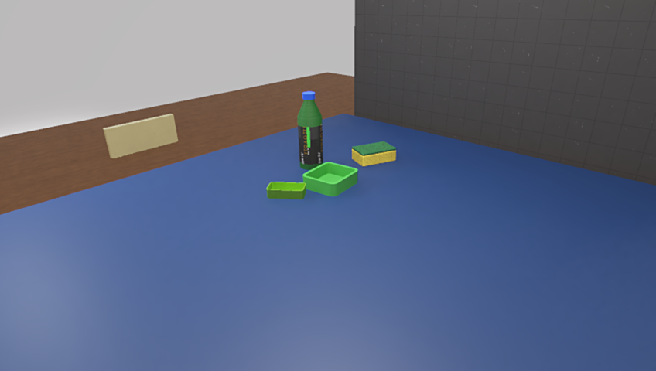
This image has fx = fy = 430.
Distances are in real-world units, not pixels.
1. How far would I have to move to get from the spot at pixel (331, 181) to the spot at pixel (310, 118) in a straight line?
15.9 centimetres
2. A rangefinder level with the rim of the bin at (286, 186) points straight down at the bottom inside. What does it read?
1.9 centimetres
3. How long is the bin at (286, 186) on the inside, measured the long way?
7.9 centimetres
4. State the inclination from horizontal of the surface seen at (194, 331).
0°
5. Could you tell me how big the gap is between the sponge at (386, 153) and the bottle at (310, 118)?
8.2 centimetres
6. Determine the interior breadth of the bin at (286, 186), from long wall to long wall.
3.9 centimetres
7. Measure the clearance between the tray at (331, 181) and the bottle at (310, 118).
3.9 centimetres
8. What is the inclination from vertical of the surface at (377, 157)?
1°
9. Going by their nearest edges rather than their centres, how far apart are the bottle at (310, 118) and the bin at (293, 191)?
12.4 centimetres
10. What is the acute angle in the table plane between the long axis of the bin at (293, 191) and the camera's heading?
82°
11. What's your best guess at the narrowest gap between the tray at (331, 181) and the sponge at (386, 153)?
8.0 centimetres
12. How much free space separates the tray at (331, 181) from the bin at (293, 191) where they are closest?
1.1 centimetres
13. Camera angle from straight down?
65°
